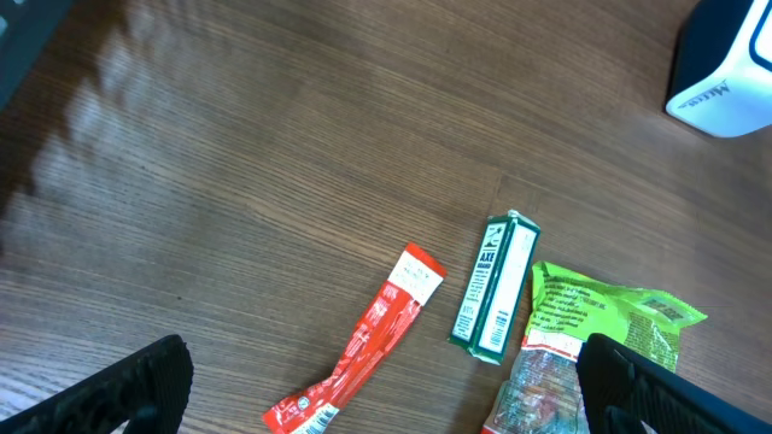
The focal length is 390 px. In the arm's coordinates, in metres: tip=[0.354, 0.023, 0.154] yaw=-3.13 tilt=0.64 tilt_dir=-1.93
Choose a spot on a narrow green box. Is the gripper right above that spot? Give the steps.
Narrow green box: pixel (480, 332)
Spot straight below the gripper: (318, 303)
Error right in the image ≈ 0.102 m
Error up in the image ≈ -0.018 m
Image right, in the arm's axes = (cos(yaw), sin(yaw)) = (cos(-3.13), sin(-3.13)) = (-1.000, -0.012)
Image up, in the arm's axes = (-sin(yaw), cos(yaw)) = (0.012, -1.000)
Move = error right × image right + error up × image up = 0.102 × (-1.000, -0.012) + (-0.018) × (0.012, -1.000) = (-0.102, 0.017) m
Goal = tip + move = (0.354, 0.023) + (-0.102, 0.017) = (0.252, 0.040) m
Length of the move = √((-0.102)² + 0.017²) = 0.103 m
Lined up (within 0.02 m)? 0.103 ≥ 0.02, so no
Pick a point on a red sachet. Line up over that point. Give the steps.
Red sachet: pixel (304, 411)
Spot straight below the gripper: (318, 303)
Error right in the image ≈ -0.007 m
Error up in the image ≈ -0.065 m
Image right, in the arm's axes = (cos(yaw), sin(yaw)) = (cos(-3.13), sin(-3.13)) = (-1.000, -0.012)
Image up, in the arm's axes = (-sin(yaw), cos(yaw)) = (0.012, -1.000)
Move = error right × image right + error up × image up = -0.007 × (-1.000, -0.012) + (-0.065) × (0.012, -1.000) = (0.006, 0.065) m
Goal = tip + move = (0.354, 0.023) + (0.006, 0.065) = (0.360, 0.088) m
Length of the move = √(0.006² + 0.065²) = 0.065 m
Already lined up (within 0.02 m)? 0.065 ≥ 0.02, so no
